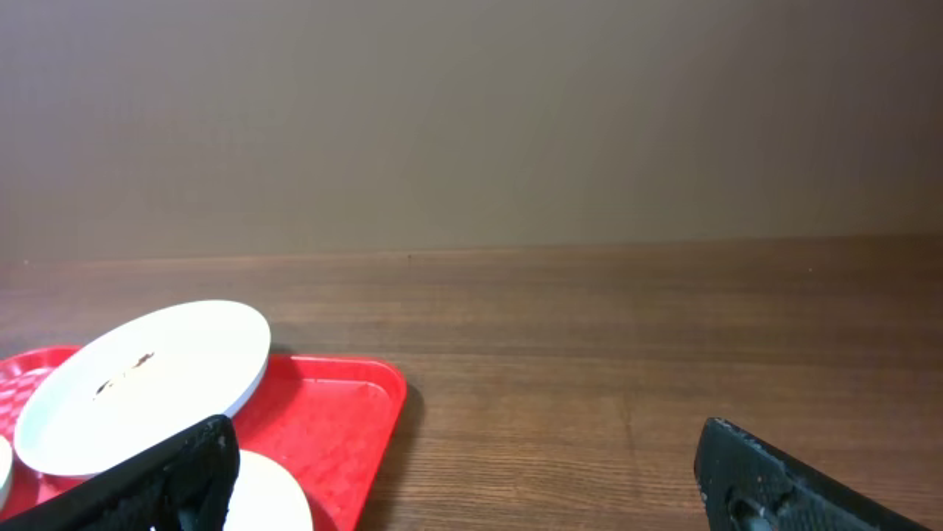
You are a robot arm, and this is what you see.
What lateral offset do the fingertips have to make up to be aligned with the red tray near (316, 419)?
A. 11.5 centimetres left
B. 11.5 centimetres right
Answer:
A.
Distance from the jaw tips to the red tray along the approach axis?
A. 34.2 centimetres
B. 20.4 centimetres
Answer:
B.
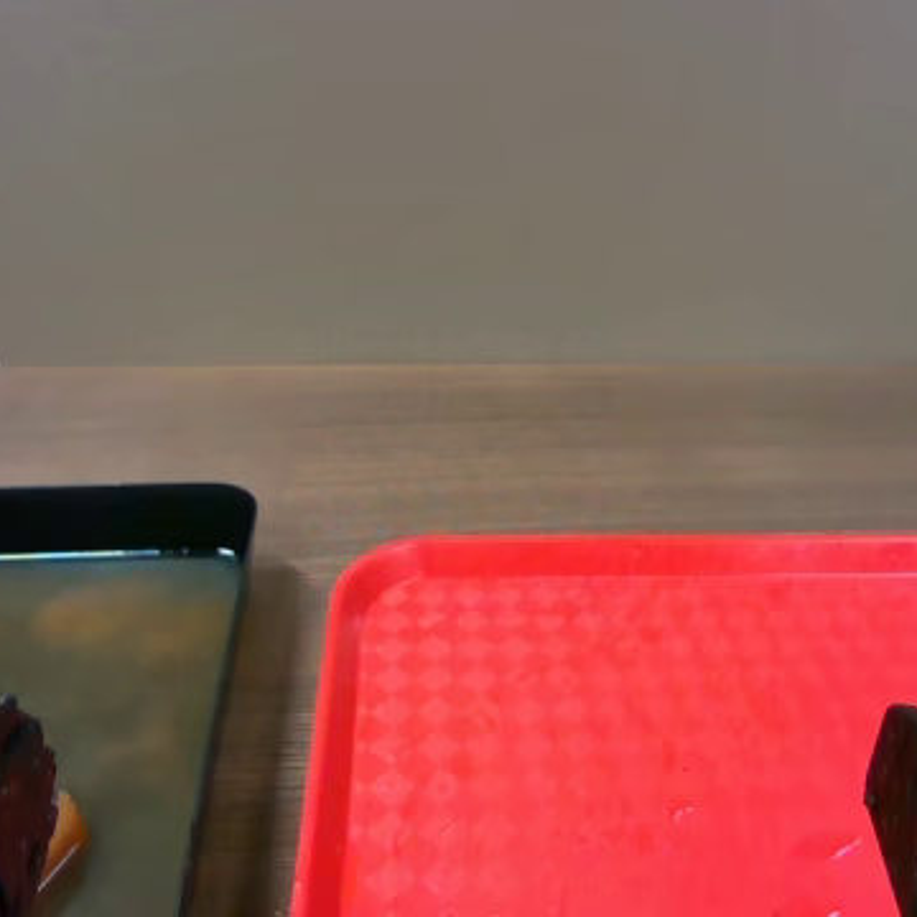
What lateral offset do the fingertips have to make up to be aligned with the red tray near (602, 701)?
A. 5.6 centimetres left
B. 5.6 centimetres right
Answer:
B.
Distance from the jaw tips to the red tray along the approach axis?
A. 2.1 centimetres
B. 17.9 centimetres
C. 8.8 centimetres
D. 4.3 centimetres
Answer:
B.
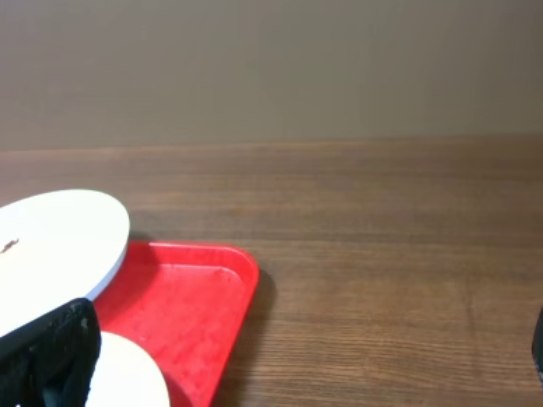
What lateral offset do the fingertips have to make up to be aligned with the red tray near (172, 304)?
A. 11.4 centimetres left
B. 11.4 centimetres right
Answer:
A.
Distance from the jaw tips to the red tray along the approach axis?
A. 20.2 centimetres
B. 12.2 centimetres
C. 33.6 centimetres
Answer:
A.
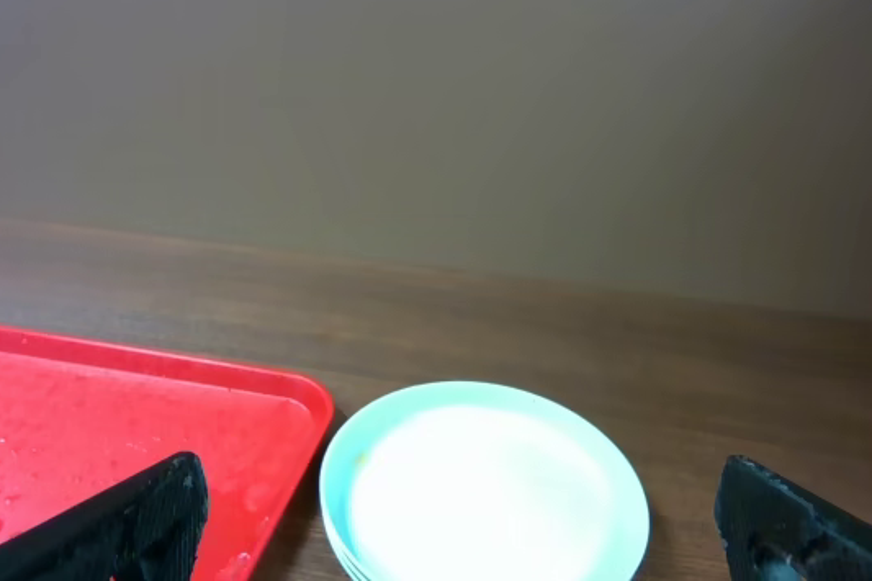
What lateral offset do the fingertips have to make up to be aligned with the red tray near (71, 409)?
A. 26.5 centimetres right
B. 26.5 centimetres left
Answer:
B.
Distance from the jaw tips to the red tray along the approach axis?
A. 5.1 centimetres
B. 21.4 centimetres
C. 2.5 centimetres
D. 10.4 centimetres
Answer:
B.
